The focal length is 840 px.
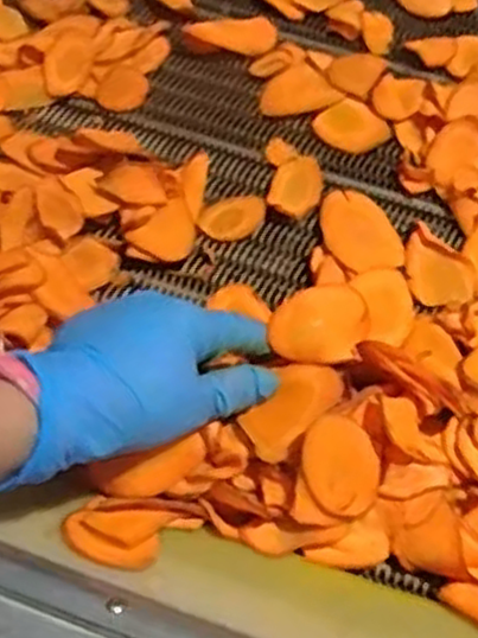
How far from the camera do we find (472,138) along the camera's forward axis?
1.770 feet

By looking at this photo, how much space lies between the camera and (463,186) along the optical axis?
0.530 m

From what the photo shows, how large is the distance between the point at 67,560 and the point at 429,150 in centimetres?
34.2

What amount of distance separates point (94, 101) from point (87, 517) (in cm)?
31.7

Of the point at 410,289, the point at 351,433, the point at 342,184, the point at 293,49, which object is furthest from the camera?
the point at 293,49

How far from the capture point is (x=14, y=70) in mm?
624

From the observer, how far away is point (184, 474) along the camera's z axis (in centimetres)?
42.4

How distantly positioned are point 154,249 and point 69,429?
19.0cm

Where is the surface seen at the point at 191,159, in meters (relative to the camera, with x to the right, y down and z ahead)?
(-0.029, -0.104, 0.566)

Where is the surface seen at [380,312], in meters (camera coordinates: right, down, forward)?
(0.081, -0.004, 0.474)

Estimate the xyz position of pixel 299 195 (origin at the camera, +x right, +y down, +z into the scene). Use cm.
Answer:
(4.0, -8.0, 54.9)

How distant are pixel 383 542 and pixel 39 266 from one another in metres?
0.241

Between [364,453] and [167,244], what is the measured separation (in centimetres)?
19.4

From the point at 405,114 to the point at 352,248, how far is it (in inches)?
4.80

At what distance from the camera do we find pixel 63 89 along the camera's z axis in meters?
0.615

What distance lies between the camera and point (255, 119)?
594mm

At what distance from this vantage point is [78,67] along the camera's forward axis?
61.6 cm

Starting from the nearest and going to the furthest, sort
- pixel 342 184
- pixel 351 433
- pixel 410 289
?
1. pixel 351 433
2. pixel 410 289
3. pixel 342 184

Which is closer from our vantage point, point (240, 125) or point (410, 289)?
point (410, 289)

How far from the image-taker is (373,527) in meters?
0.430

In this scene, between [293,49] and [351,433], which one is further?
[293,49]

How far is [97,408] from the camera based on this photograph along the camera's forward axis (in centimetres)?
37.3
